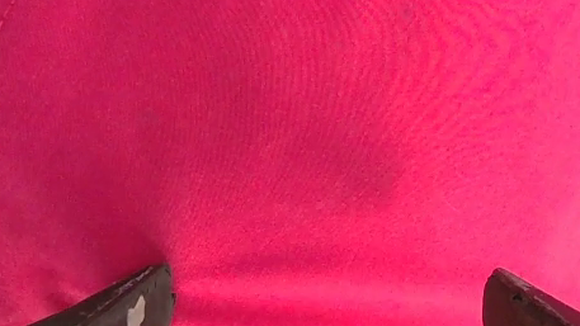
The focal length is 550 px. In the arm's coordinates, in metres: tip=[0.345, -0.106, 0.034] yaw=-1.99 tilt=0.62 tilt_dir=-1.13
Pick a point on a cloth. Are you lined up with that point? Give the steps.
Cloth: at (343, 107)
Spot straight below the gripper: (301, 262)
Gap right in the picture ≈ 0.014 m
Gap up in the picture ≈ 0.043 m
Picture right, in the arm's axes = (cos(yaw), sin(yaw)) = (cos(-1.99), sin(-1.99)) = (-0.407, -0.913)
Picture up, in the arm's axes = (-sin(yaw), cos(yaw)) = (0.913, -0.407)
Move = gap right × picture right + gap up × picture up = 0.014 × (-0.407, -0.913) + 0.043 × (0.913, -0.407) = (0.034, -0.030) m
Goal = tip + move = (0.345, -0.106) + (0.034, -0.030) = (0.379, -0.136) m
Length of the move = √(0.034² + (-0.030)²) = 0.045 m
Lined up (within 0.02 m)? 0.045 ≥ 0.02, so no
